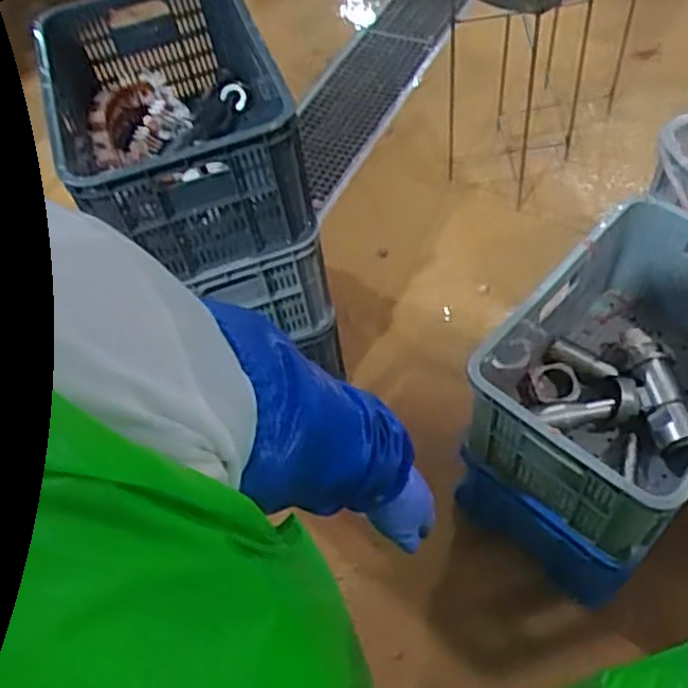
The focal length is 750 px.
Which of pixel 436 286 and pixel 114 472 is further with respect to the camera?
pixel 436 286

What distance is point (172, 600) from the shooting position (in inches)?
9.78

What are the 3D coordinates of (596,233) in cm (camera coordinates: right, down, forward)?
(43.1, -18.9, 127.3)

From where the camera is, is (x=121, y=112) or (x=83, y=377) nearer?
(x=83, y=377)

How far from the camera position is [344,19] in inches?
99.26

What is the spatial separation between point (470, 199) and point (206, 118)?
2.485ft

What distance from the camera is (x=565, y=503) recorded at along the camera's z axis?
120.8 cm

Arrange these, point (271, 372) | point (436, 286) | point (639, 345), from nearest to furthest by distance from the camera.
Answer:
point (271, 372)
point (639, 345)
point (436, 286)

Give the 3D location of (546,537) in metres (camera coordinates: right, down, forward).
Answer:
(0.361, 0.344, 1.341)

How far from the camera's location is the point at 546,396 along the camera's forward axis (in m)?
1.370

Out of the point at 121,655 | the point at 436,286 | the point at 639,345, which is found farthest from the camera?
the point at 436,286

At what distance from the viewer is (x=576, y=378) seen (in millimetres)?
1370

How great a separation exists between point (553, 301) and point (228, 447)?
1.046 m

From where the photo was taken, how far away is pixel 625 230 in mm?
1387

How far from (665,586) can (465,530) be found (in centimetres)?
45.1

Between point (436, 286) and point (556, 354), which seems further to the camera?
point (436, 286)

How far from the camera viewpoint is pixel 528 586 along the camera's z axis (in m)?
1.417

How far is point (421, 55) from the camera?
2289mm

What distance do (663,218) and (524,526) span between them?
23.94 inches

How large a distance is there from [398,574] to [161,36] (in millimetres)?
1111

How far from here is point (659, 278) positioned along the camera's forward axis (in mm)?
1403

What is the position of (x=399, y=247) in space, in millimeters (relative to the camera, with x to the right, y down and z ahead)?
(142, -247, 1919)

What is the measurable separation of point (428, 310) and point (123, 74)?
84.3 centimetres
